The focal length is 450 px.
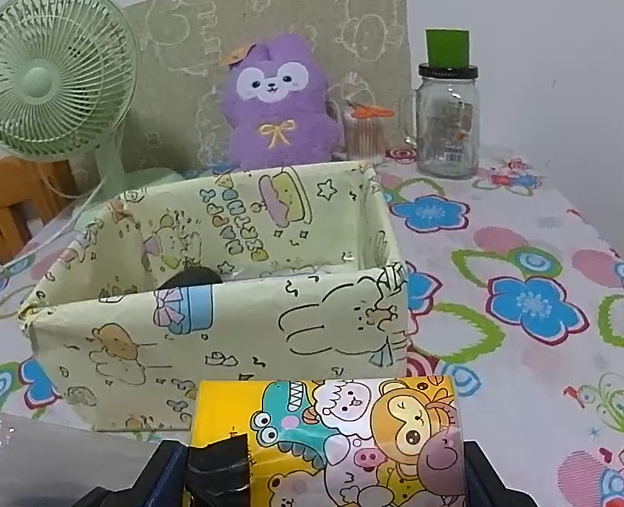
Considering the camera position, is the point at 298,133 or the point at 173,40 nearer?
the point at 298,133

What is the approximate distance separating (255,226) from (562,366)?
0.774 ft

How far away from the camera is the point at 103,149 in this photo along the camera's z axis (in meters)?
0.54

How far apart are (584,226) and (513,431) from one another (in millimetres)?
298

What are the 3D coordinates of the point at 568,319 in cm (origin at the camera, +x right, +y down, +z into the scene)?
(18.8, 4.1, 28.6)

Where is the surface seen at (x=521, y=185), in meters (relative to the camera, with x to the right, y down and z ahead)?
(0.257, -0.092, 0.504)

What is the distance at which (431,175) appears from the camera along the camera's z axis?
1.780 ft

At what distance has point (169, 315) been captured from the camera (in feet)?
0.60

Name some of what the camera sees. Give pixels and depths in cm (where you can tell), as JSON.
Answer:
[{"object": "glass jar", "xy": [446, 128]}, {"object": "tissue pack", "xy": [332, 464], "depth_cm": 10.0}, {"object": "green fan", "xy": [55, 81], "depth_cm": 39.7}, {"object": "purple plush toy", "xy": [276, 102], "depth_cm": 52.4}]

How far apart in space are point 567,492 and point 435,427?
13.9 cm

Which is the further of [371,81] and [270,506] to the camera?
[371,81]

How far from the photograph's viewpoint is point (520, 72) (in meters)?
0.58

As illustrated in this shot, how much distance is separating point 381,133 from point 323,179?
283mm

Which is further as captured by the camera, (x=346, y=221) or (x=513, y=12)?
(x=513, y=12)

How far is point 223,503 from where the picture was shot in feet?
0.32

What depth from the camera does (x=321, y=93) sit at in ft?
1.79

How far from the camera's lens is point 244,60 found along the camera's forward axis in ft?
1.81

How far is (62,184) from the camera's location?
2.176 feet
